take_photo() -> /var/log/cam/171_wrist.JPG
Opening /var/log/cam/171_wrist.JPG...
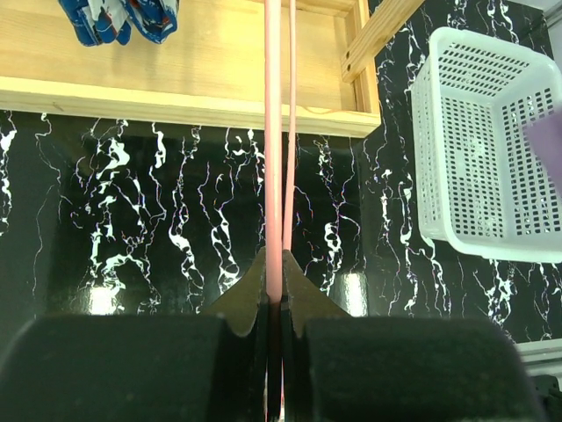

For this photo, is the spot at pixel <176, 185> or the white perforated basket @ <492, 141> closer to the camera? the spot at pixel <176, 185>
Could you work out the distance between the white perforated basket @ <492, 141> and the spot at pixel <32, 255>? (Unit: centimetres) ~75.1 cm
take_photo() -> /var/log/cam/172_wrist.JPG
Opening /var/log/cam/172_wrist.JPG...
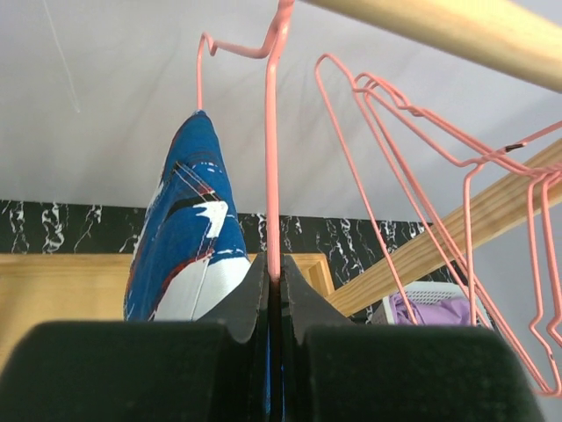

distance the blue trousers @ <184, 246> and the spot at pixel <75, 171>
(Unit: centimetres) ~44.2 cm
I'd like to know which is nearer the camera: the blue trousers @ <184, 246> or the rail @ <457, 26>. the rail
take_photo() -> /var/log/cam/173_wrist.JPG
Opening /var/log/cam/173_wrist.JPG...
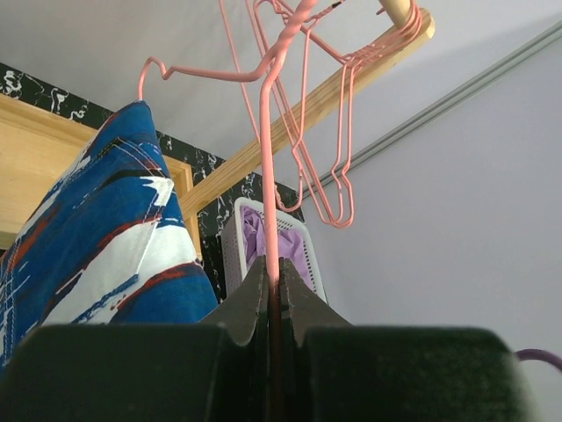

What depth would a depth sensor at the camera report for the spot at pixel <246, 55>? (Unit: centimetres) ~69.8 cm
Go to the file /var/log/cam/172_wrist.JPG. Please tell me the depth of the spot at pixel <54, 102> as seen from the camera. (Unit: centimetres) ~42.4 cm
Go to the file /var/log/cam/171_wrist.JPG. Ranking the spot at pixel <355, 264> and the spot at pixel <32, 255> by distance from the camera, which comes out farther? the spot at pixel <355, 264>
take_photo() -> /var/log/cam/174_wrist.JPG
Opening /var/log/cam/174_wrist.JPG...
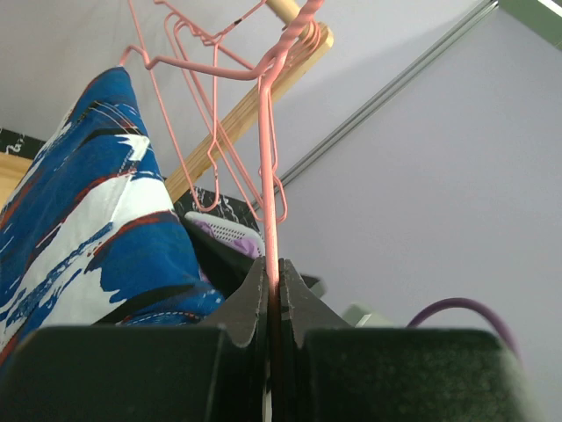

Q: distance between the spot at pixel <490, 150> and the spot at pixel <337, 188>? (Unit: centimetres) ~42.7 cm
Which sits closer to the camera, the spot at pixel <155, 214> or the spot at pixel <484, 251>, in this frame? the spot at pixel <155, 214>
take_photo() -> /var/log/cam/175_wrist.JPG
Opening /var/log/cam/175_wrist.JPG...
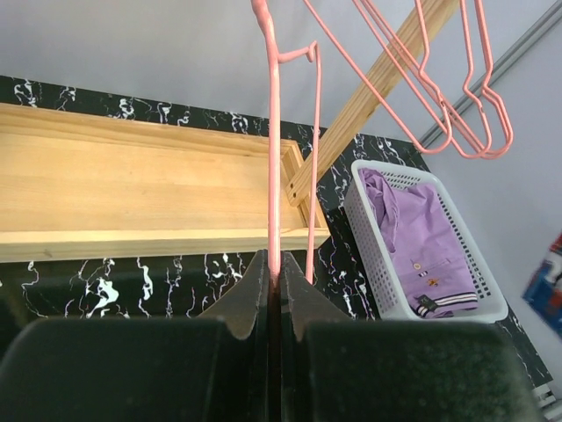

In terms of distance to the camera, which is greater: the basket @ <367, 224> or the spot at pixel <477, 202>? the spot at pixel <477, 202>
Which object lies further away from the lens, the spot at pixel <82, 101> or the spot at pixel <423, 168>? the spot at pixel <423, 168>
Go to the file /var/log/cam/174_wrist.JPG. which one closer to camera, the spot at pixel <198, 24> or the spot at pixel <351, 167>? the spot at pixel <198, 24>
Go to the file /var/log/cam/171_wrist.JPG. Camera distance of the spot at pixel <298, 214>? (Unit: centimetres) ~50.4 cm
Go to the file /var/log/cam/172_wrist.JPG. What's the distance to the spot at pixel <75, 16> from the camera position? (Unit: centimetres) ~34.3 cm
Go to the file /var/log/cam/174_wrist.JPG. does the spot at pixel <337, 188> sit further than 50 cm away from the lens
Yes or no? yes
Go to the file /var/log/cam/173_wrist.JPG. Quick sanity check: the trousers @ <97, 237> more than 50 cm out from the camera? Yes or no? no
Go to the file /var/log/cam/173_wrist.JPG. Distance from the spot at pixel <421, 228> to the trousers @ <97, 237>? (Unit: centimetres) ~88.7 cm
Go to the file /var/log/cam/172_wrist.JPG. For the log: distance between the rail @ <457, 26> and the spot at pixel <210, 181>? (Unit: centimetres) ~16.3 cm
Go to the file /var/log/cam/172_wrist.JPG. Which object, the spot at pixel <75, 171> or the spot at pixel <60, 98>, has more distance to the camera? the spot at pixel <75, 171>
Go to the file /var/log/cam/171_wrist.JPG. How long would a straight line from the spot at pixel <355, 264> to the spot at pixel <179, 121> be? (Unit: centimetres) ~32.7 cm
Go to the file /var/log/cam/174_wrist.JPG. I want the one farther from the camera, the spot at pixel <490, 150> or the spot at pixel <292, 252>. the spot at pixel <292, 252>
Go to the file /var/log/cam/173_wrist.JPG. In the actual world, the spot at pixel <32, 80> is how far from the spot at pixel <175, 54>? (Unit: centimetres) ~27.0 cm
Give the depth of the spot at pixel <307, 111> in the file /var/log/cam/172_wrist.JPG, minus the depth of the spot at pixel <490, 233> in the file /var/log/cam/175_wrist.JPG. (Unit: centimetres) -36.8 cm
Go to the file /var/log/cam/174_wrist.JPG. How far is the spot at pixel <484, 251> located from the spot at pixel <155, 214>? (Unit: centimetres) ~83.3 cm
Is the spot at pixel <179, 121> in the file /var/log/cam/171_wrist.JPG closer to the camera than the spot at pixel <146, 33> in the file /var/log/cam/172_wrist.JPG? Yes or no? no
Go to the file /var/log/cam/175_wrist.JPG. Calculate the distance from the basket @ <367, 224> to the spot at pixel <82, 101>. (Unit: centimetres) ~57.8 cm
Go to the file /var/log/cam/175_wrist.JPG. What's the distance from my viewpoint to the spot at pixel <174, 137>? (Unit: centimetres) ~62.9 cm
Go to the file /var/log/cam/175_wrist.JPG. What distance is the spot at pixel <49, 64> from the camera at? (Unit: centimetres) ~59.3 cm
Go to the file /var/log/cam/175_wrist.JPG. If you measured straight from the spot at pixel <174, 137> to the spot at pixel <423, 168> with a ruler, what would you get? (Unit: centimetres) ~73.3 cm
